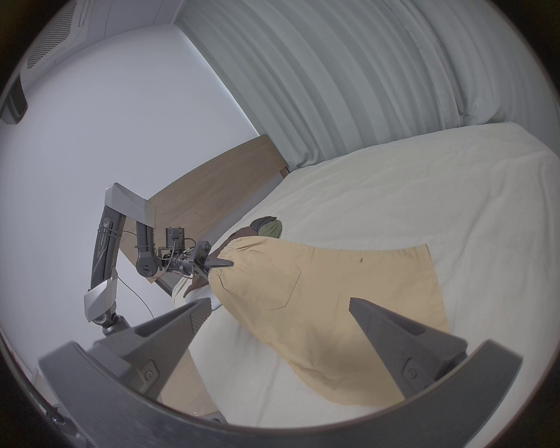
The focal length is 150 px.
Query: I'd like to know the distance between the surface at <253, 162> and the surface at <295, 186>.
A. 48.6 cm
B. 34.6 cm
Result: A. 48.6 cm
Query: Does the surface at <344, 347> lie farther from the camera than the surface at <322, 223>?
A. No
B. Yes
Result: A. No
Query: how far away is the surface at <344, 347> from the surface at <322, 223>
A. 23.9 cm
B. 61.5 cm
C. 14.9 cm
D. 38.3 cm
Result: D. 38.3 cm
